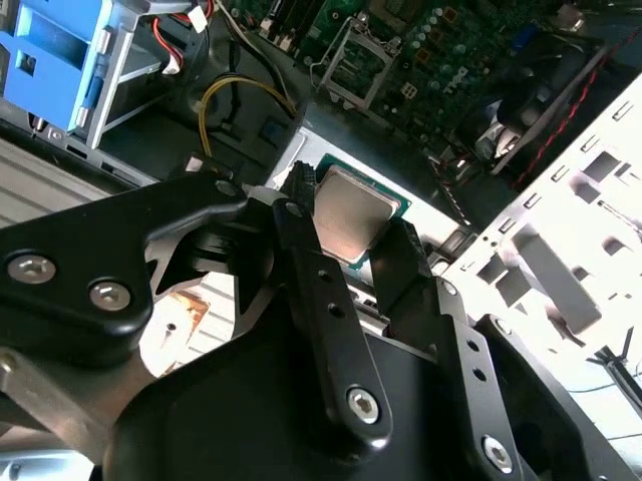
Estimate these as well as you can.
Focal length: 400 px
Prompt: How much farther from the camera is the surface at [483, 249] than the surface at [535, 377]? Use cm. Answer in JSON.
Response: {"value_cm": 16.9}

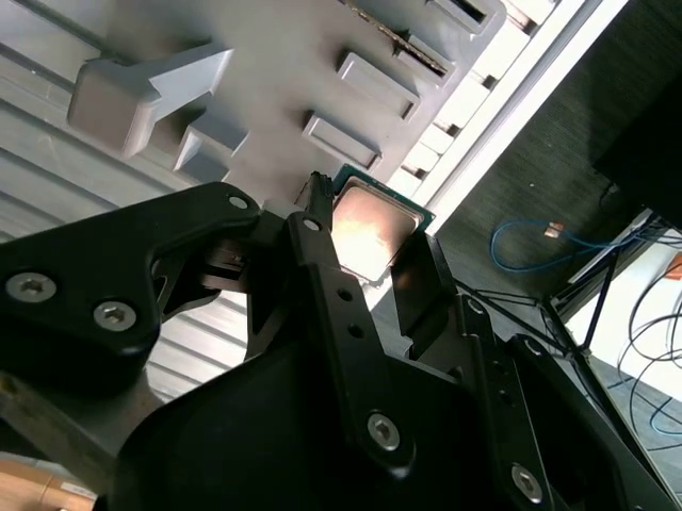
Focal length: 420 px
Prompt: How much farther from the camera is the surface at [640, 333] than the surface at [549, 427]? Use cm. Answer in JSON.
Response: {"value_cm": 121.7}

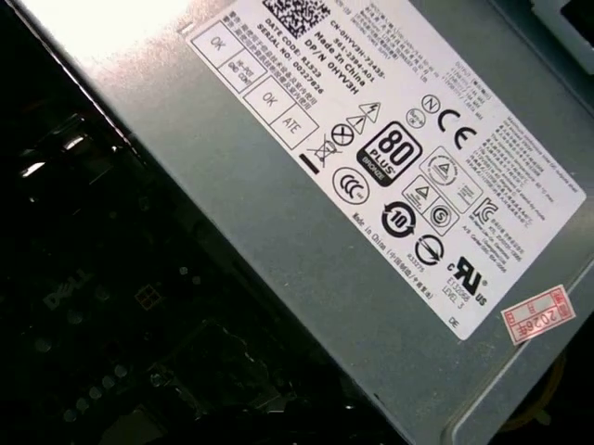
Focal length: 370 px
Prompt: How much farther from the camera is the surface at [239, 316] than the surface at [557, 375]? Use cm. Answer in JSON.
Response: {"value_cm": 5.5}

